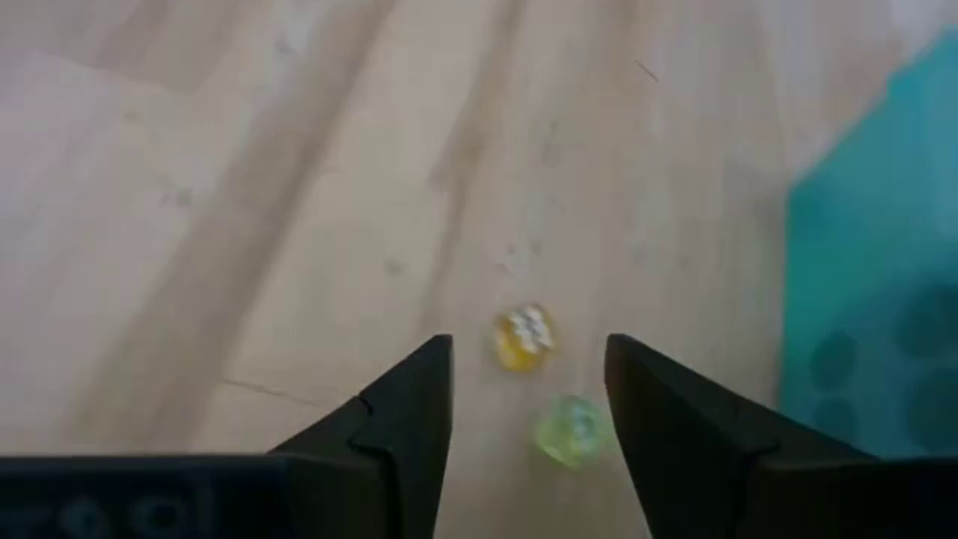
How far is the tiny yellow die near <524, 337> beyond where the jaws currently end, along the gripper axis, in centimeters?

approximately 3.1 centimeters

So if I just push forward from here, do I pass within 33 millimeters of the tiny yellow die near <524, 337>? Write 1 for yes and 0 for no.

1

